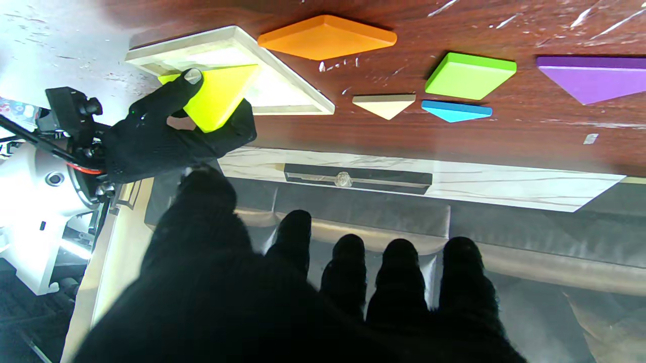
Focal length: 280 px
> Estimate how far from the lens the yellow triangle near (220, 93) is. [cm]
25.4
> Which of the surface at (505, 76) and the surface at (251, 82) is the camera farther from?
surface at (251, 82)
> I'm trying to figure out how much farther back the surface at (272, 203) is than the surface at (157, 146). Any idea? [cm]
49.5
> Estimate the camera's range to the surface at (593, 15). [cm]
13.8
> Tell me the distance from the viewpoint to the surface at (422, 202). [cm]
59.5
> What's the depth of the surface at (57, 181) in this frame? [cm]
23.8
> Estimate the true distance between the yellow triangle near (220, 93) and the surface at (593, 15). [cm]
26.2
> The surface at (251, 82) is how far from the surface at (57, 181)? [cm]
19.1
